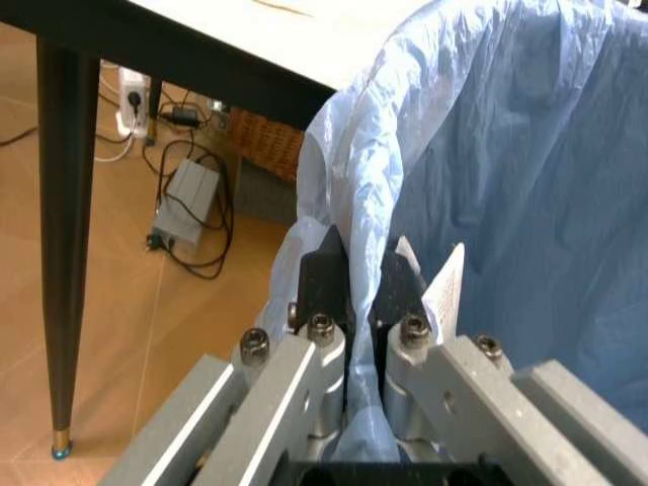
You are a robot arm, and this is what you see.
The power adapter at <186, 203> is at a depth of 1020mm.
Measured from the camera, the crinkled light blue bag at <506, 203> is 219mm away.
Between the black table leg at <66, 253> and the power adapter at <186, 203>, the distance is 657mm.
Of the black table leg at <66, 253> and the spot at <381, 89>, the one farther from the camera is the black table leg at <66, 253>.
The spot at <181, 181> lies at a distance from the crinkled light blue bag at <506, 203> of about 1020mm.
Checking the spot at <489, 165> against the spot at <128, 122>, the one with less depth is the spot at <489, 165>.
